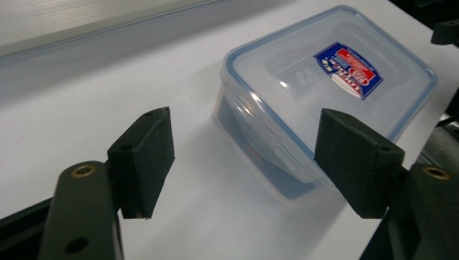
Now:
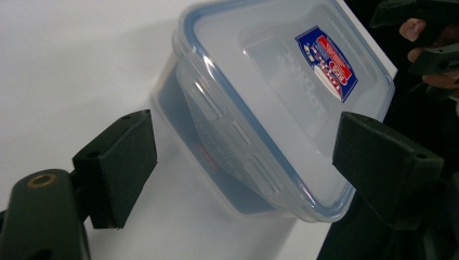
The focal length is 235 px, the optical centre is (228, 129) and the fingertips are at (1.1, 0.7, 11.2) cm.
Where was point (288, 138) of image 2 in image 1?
[308, 129]
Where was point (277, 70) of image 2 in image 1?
[296, 83]
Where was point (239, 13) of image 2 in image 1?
[266, 47]
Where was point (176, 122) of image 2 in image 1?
[230, 131]
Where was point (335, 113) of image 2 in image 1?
[353, 109]
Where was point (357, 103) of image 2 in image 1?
[381, 98]
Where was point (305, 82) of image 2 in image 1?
[322, 88]
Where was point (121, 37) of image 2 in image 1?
[190, 77]
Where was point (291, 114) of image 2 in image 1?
[311, 113]
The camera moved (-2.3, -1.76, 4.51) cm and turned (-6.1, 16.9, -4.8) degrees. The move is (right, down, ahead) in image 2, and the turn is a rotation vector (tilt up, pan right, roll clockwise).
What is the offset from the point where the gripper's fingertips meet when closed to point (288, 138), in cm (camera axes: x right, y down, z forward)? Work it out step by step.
Same point in image 1: (308, 129)
Lens distortion: small
With the camera's turn undone = (308, 129) rotated by (6.1, -16.9, 4.8) degrees = (237, 108)
Parallax in x = 237 - 288 = -51 px
Pixels from centre = 237 - 228 = 9 px
Depth = (focal length * move right - pixels from centre * move ahead) / parallax = (235 * (-2.3) - 9 * 4.51) / (-51) = (-540.5 - 40.59) / (-51) = -581.09 / (-51) = 11.4 cm
Right of the camera = (x - centre x) * depth / focal length = (288 - 228) * 11.4 / 235 = 2.9 cm
Down from the camera = (y - centre y) * depth / focal length = (138 - 129) * 11.4 / 235 = 0.4 cm
From the fingertips = (right, down, depth) - fingertips = (2.9, 0.4, 11.4) - (1.1, 0.7, 11.2) = (1.8, -0.3, 0.2) cm
If I closed now, would that point be between the fingertips? yes
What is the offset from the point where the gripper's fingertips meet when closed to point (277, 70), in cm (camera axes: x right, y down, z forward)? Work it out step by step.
Same point in image 1: (296, 83)
Lens distortion: small
With the camera's turn undone = (296, 83) rotated by (6.1, -16.9, 4.8) degrees = (230, 62)
Parallax in x = 230 - 277 = -47 px
Pixels from centre = 230 - 228 = 2 px
Depth = (focal length * move right - pixels from centre * move ahead) / parallax = (235 * (-2.3) - 2 * 4.51) / (-47) = (-540.5 - 9.02) / (-47) = -549.52 / (-47) = 11.7 cm
Right of the camera = (x - centre x) * depth / focal length = (277 - 228) * 11.7 / 235 = 2.4 cm
Down from the camera = (y - centre y) * depth / focal length = (70 - 129) * 11.7 / 235 = -2.9 cm
From the fingertips = (right, down, depth) - fingertips = (2.4, -2.9, 11.7) - (1.1, 0.7, 11.2) = (1.3, -3.6, 0.5) cm
If I closed now, would that point be between the fingertips? no
